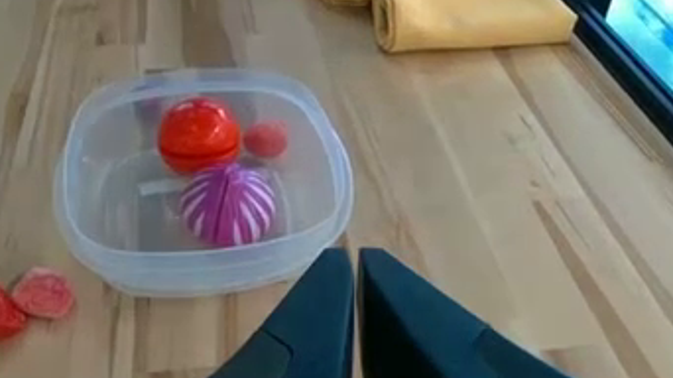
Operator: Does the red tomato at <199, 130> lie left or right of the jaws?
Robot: It's left for the red tomato at <199, 130>.
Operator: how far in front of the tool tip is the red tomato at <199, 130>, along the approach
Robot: Around 31.0 cm to go.
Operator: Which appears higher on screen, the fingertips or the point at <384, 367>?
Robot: In the image, the fingertips appear higher than the point at <384, 367>.
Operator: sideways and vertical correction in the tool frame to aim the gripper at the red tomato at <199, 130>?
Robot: Go 7.7 cm to the left and 7.2 cm down.
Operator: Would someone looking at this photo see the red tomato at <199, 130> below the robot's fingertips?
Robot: No.
